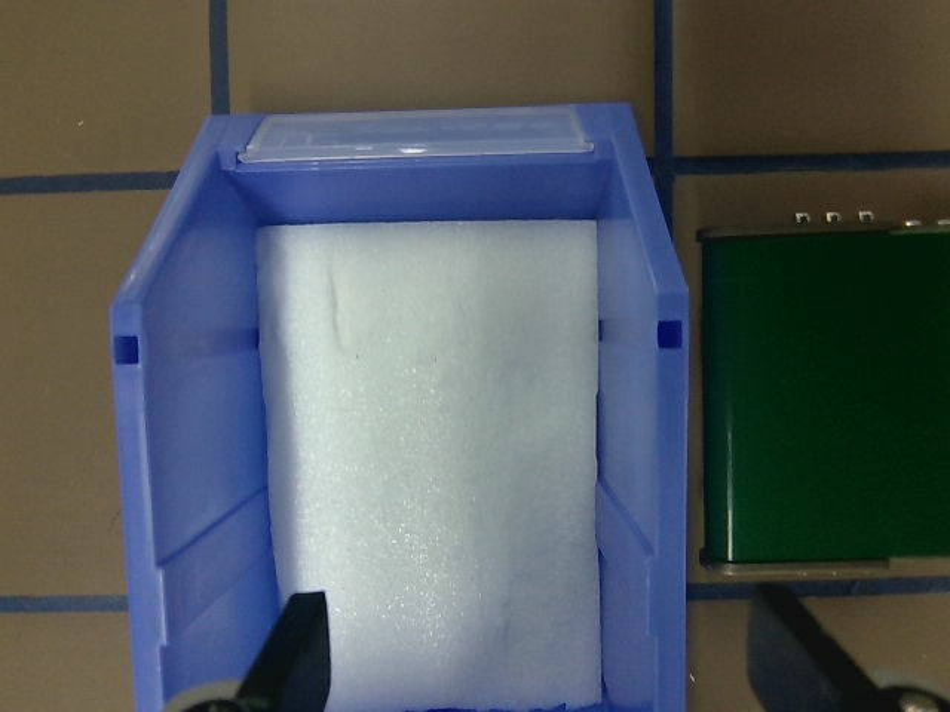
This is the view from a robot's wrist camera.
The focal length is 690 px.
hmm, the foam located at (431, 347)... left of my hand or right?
Left.
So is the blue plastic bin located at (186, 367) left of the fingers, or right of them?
Left.
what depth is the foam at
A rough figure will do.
350 mm.
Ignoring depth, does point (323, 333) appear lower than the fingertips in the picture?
No.
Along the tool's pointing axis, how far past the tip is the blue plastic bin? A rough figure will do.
121 mm.
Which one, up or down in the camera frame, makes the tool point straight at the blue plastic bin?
Up.
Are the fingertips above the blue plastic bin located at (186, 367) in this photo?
No.
